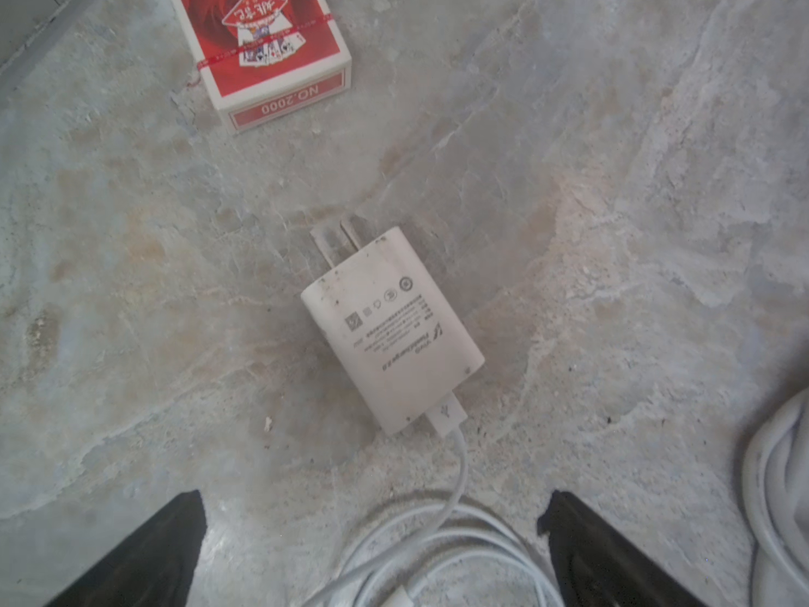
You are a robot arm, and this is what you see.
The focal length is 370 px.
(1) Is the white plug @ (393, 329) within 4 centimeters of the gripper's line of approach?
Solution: yes
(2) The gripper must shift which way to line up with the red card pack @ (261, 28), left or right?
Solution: left
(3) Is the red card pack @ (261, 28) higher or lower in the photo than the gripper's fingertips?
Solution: higher
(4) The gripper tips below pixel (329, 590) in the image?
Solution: no
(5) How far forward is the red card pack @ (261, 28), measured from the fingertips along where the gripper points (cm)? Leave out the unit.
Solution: 11.8
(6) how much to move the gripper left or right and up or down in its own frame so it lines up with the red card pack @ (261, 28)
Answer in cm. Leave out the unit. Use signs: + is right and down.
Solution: -4.8, -11.2
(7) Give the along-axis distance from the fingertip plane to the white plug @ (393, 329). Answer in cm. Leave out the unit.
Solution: 5.1
